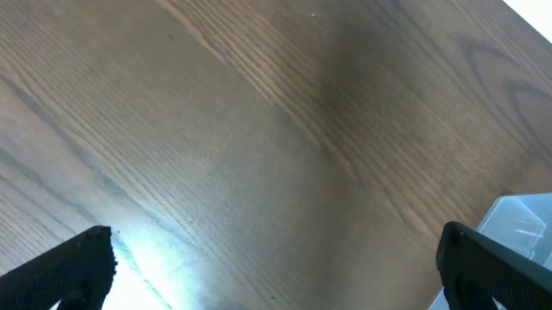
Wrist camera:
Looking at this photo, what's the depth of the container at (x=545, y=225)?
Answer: The camera is 36.3 centimeters from the container.
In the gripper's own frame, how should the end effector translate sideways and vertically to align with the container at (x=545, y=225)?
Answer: Shift 29.8 centimeters right and 18.8 centimeters down.
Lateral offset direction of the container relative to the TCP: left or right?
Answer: Right, judging by the image.
